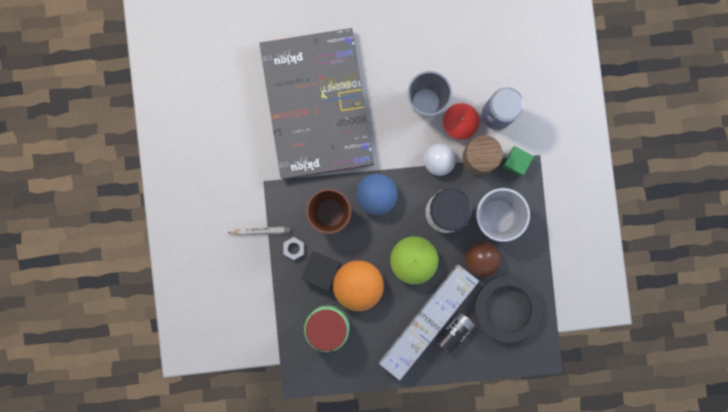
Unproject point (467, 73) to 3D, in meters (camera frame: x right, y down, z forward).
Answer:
(0.170, -0.219, 1.925)

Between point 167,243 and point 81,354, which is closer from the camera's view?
point 167,243

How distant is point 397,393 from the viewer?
2.681m

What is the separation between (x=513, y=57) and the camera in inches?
75.85

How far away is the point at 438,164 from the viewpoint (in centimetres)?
186.9

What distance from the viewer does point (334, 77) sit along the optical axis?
1.892 meters

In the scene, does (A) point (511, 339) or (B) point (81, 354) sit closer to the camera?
(A) point (511, 339)

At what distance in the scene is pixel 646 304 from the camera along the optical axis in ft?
8.822

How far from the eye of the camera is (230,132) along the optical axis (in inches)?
75.65

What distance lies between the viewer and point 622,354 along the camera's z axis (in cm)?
268.4

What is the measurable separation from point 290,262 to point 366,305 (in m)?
0.153

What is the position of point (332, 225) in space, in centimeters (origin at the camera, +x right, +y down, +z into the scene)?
(-5.1, 3.2, 191.1)

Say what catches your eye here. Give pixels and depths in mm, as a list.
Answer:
- cube (320, 270): 1864 mm
- cup (429, 93): 1920 mm

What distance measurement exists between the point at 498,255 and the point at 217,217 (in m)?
0.461

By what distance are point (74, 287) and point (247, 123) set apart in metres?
0.960

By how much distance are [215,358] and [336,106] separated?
0.456 metres

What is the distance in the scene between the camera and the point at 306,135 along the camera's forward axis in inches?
74.34

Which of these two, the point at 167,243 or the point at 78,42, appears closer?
the point at 167,243
